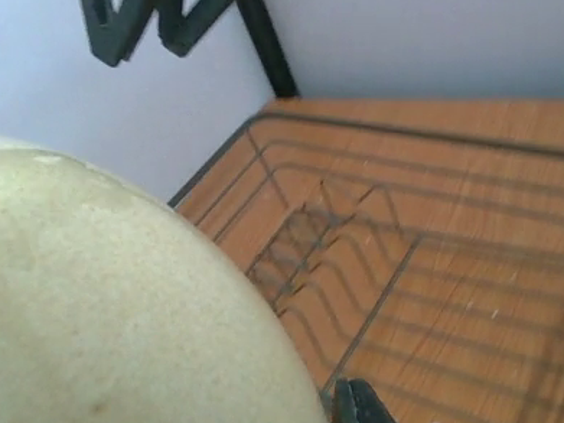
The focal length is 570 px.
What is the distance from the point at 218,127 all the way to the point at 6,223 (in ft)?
2.529

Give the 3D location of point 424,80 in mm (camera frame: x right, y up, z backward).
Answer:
(202, 185, -796)

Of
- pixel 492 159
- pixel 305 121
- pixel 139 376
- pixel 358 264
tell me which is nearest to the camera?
pixel 139 376

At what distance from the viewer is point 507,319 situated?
0.474 m

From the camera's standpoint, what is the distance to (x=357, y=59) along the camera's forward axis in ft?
2.728

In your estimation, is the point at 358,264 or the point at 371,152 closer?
the point at 358,264

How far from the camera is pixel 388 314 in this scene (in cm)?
52.0

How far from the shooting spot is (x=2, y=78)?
1.862 feet

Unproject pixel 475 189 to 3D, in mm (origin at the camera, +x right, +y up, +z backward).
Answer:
(204, 23, -595)

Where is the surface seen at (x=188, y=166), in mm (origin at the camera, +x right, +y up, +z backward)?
(-131, 63, -789)

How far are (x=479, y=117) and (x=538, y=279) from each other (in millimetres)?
257

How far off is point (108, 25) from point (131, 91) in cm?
49.5

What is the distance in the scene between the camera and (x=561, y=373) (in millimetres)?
425

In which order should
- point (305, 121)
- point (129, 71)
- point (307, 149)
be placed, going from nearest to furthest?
point (129, 71) → point (307, 149) → point (305, 121)

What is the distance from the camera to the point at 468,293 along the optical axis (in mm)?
505

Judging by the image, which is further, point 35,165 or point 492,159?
point 492,159

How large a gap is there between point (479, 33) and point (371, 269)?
350 millimetres

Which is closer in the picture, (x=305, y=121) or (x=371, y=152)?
(x=371, y=152)

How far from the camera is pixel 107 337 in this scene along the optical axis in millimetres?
66

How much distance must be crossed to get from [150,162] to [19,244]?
0.686 m

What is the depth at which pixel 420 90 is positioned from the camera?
2.665 ft

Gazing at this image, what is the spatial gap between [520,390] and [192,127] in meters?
0.536

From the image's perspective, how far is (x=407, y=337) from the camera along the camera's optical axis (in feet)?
1.626
